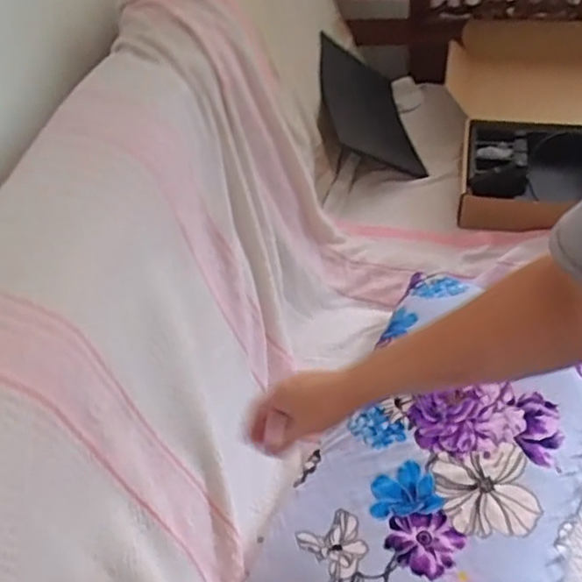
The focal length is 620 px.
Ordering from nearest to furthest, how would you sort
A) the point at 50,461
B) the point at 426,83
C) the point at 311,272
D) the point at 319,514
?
the point at 50,461 < the point at 319,514 < the point at 311,272 < the point at 426,83

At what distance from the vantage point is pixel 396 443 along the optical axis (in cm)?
85.8

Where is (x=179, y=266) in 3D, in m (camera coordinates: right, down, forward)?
(-0.147, -0.033, 0.819)

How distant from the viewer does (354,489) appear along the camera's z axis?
0.820m

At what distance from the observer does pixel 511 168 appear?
1.205 metres

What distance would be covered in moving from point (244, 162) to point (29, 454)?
58.0 centimetres

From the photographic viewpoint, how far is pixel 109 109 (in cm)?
76.6

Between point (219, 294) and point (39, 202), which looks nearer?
point (39, 202)

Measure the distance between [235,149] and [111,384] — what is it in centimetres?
45.2

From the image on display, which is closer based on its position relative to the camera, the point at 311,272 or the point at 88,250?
the point at 88,250

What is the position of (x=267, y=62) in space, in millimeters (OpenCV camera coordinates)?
(-42, -409, 1115)

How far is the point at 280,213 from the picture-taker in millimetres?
1092

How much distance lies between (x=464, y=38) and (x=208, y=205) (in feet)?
2.934

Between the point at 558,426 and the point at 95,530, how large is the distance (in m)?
0.618

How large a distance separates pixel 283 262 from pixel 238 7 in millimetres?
431

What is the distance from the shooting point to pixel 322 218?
1.215m

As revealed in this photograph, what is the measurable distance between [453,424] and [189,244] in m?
0.442

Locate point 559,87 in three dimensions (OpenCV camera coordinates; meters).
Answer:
(0.606, -0.460, 1.404)

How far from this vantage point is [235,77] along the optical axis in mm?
1006

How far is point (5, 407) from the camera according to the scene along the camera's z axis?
53.6 cm

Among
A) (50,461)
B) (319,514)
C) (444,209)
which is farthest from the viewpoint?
(444,209)

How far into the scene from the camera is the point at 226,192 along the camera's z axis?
91.2cm
